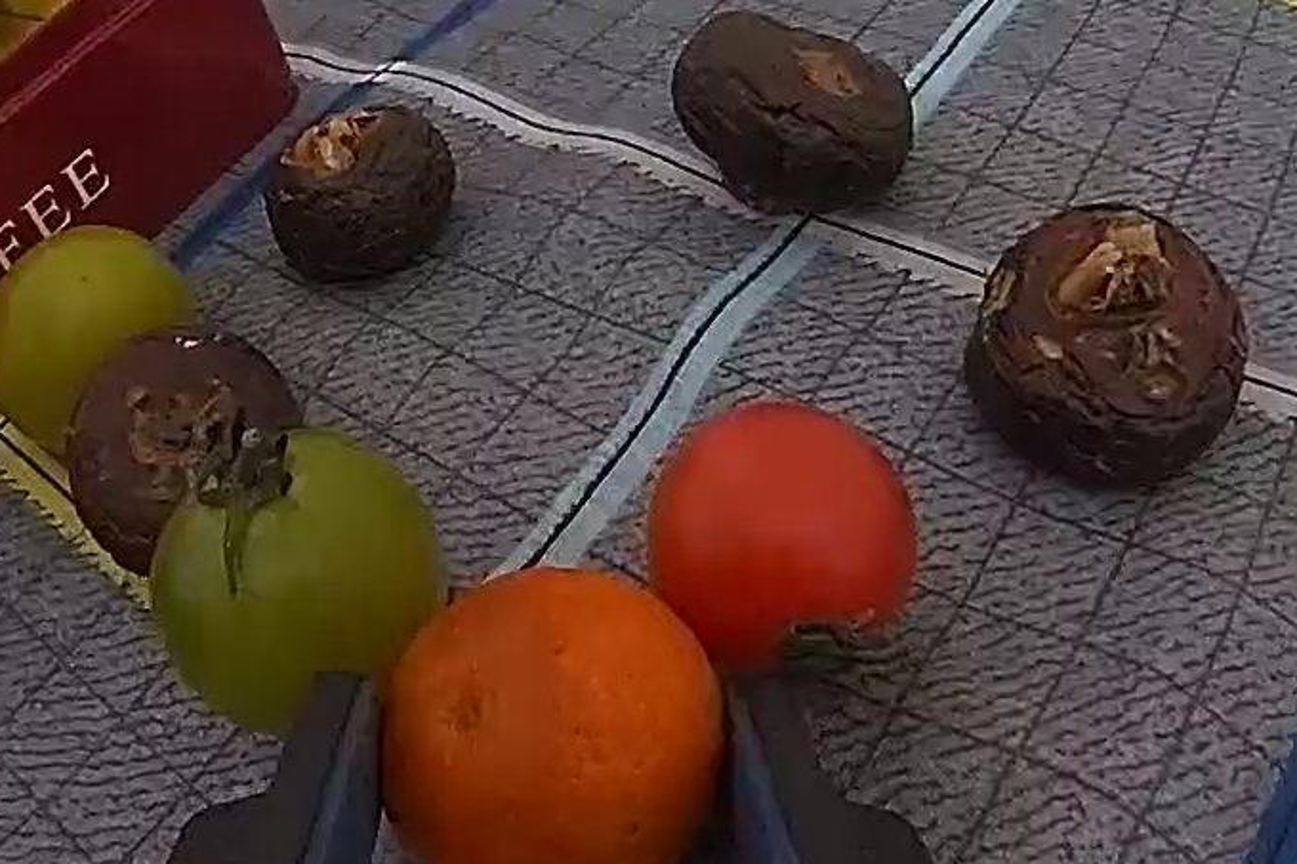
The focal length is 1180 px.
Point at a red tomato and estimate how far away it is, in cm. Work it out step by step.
Pixel: (779, 533)
Edges: (730, 408), (815, 633)
Span in the image = √((815 − 730)² + (633 − 408)²) = 241 px
Real span ≈ 2.7 cm
Depth = focal length × real span / span in the image = 1180 × 2.7 / 241 = 13.2 cm
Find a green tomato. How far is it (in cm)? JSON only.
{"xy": [294, 575], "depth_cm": 12.5}
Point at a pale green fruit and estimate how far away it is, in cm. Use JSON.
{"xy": [69, 309], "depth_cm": 16.8}
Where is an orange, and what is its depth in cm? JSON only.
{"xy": [555, 735], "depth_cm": 10.5}
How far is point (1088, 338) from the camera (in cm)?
13.4
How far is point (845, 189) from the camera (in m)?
0.18
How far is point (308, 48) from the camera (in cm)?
25.9
